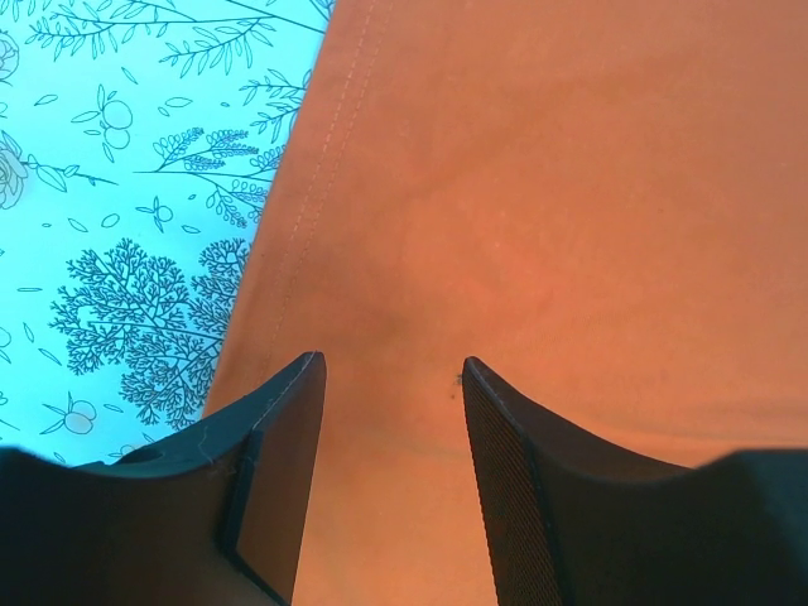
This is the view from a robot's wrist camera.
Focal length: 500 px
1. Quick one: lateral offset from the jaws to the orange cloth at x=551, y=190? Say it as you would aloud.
Right two inches.
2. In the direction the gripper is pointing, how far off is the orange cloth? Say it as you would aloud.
Three inches.
